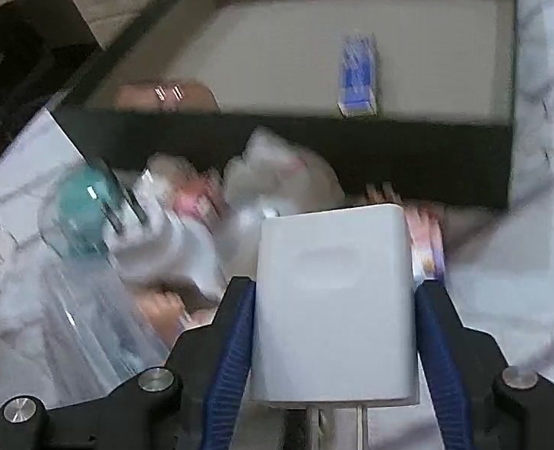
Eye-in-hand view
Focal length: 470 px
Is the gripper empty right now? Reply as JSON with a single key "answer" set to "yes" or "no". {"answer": "no"}
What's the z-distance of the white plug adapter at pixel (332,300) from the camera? 10.9 cm
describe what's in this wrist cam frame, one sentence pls A gripper holds a white plug adapter with metal prongs over a blurry pile of small items, with a dark-rimmed open box behind them on a white, grey-veined surface.
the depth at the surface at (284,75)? 31.0 cm
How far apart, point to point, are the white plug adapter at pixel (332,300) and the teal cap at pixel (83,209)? 19.1 cm
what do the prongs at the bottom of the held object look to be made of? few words shiny metal
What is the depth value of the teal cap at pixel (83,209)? 25.2 cm
